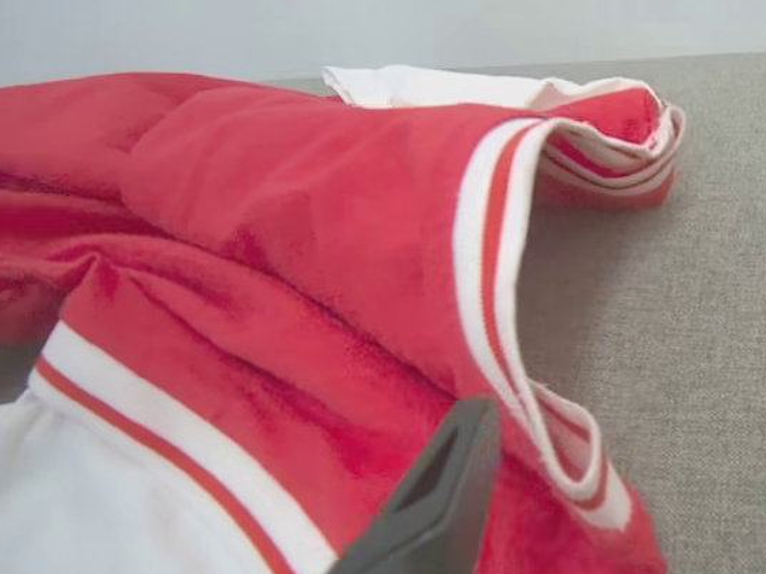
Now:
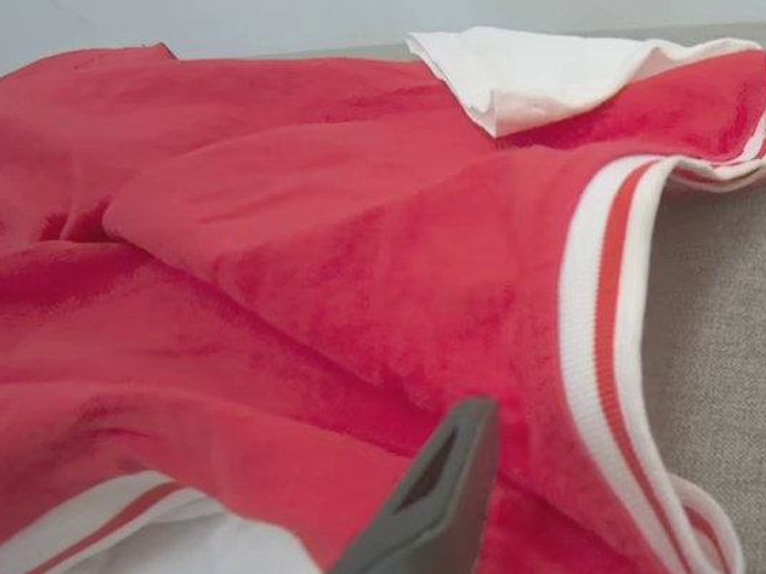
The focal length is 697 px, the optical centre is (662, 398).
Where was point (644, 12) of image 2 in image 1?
[568, 46]
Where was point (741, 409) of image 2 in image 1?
[605, 415]
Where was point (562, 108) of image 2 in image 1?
hidden
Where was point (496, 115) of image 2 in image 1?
hidden
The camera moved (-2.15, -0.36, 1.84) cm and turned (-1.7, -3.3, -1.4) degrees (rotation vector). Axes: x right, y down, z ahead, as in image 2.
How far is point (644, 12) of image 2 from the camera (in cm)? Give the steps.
In image 1: (568, 46)
Lens distortion: small
Corrected for the turn = (568, 46) rotated by (1.7, 3.3, 1.4) degrees = (616, 20)
Shift in x = 616 - 644 = -28 px
Pixels from centre = 616 - 662 = -46 px
Depth = (focal length * move right - pixels from centre * move ahead) / shift = (697 * (-2.15) - (-46) * 1.84) / (-28) = (-1498.55 - (-84.64)) / (-28) = -1413.91 / (-28) = 50.5 cm
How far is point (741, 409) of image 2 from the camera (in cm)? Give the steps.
In image 1: (605, 415)
Lens distortion: small
Corrected for the turn = (605, 415) rotated by (1.7, 3.3, 1.4) degrees = (645, 393)
Shift in x = 645 - 741 = -96 px
Pixels from centre = 645 - 662 = -17 px
Depth = (focal length * move right - pixels from centre * move ahead) / shift = (697 * (-2.15) - (-17) * 1.84) / (-96) = (-1498.55 - (-31.28)) / (-96) = -1467.27 / (-96) = 15.3 cm
